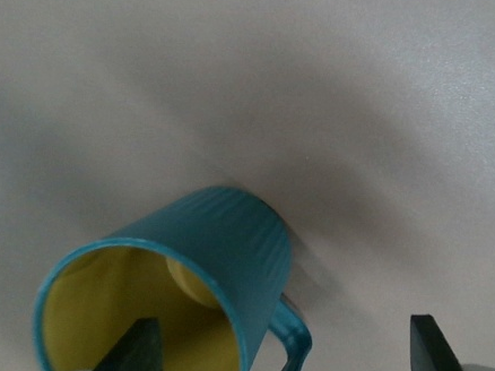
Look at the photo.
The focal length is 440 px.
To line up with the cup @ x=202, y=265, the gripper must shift left.
